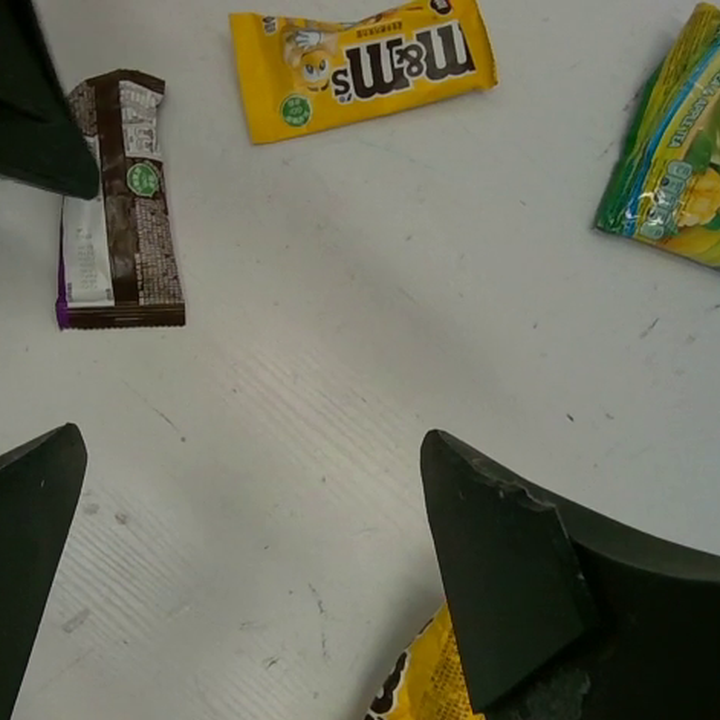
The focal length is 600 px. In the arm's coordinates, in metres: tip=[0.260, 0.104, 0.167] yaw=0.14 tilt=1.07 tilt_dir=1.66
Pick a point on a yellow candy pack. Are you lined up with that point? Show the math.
Yellow candy pack: pixel (312, 75)
Going straight down, the gripper lands at: (239, 462)
Gap right in the image: about 0.034 m
Gap up in the image: about 0.199 m
Image right, in the arm's axes = (cos(yaw), sin(yaw)) = (cos(0.14), sin(0.14)) = (0.990, 0.140)
Image up, in the arm's axes = (-sin(yaw), cos(yaw)) = (-0.140, 0.990)
Move = gap right * image right + gap up * image up = 0.034 * (0.990, 0.140) + 0.199 * (-0.140, 0.990) = (0.006, 0.202) m
New position = tip + move = (0.260, 0.104) + (0.006, 0.202) = (0.266, 0.306) m
Length of the move = sqrt(0.006^2 + 0.202^2) = 0.202 m
Lined up (within 0.02 m)? 0.202 >= 0.02, so no
